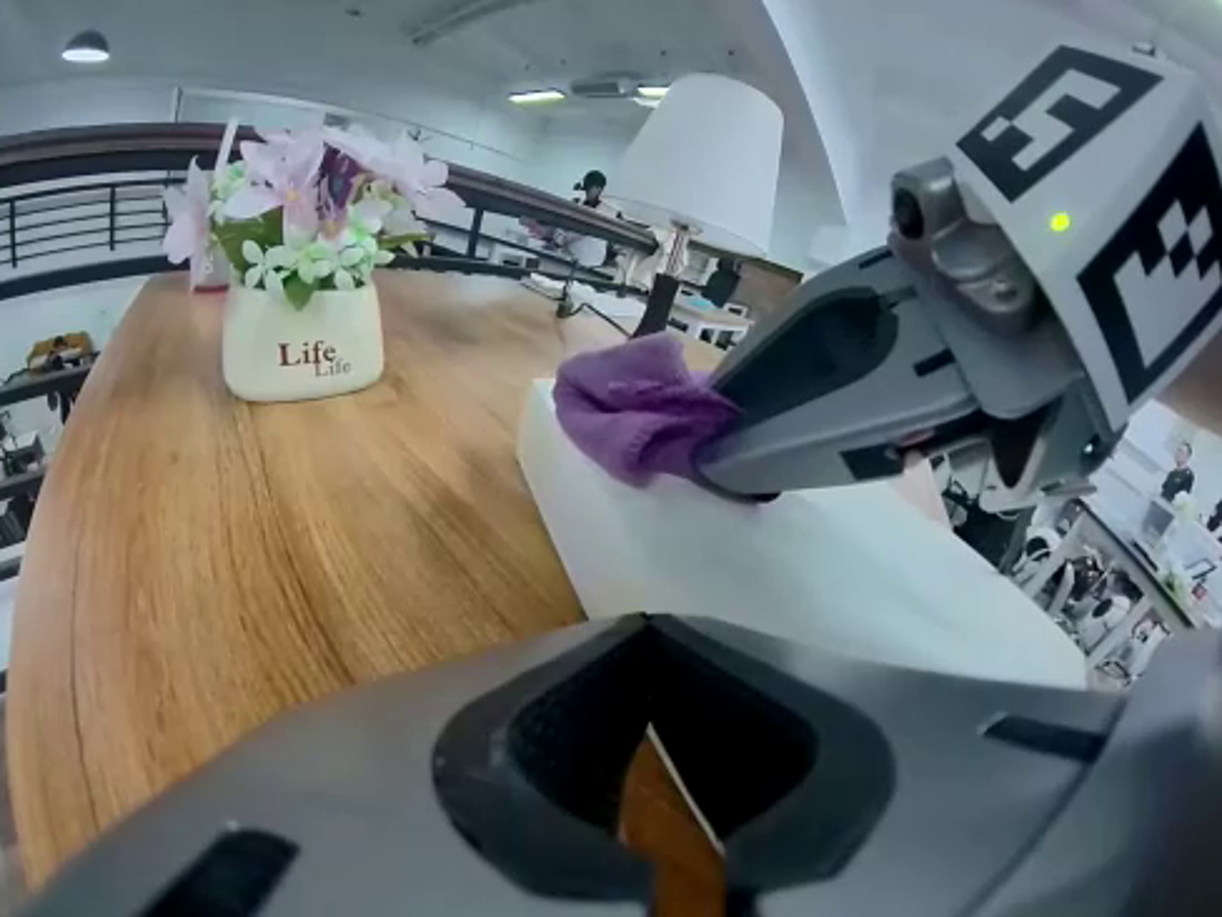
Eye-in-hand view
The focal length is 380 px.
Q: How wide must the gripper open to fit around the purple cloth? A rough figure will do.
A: It's about 6 cm across.
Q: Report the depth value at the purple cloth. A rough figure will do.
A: About 14 cm from the camera.
